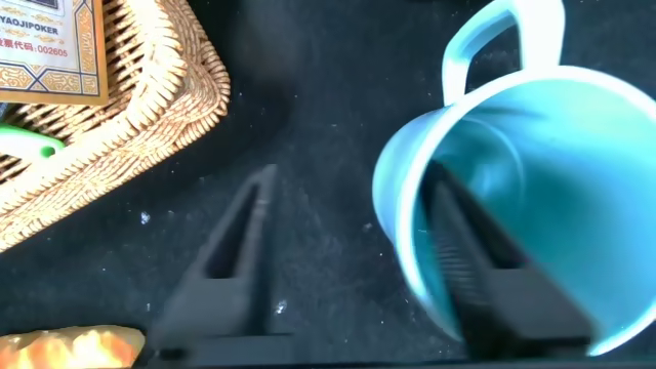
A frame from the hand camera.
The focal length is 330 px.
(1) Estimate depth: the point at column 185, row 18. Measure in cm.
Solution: I'd say 15.4 centimeters.
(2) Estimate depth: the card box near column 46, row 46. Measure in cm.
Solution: I'd say 13.6 centimeters.
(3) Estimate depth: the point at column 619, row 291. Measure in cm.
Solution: I'd say 9.6 centimeters.
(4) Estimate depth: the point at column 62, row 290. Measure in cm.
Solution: I'd say 18.9 centimeters.
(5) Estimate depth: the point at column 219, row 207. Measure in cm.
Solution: I'd say 18.4 centimeters.
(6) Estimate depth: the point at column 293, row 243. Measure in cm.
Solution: I'd say 18.5 centimeters.
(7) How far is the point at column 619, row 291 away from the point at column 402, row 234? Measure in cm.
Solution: 7.0 centimeters or so.
